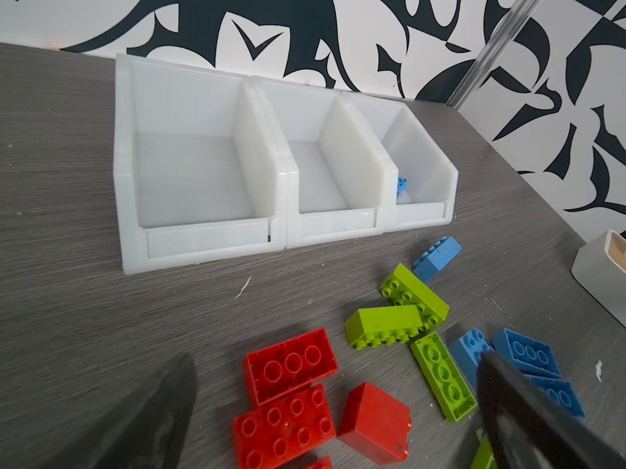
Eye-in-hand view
Suppose a toy car drives from the blue brick seen at <522, 350> straight to the photo's right side. Does it have to cross the middle of the photo? Return JSON.
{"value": "no"}
Before grasping, the arm should get the blue lego seen at <433, 260> into the image centre. Should the camera yaw left or right? Return JSON.
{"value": "right"}
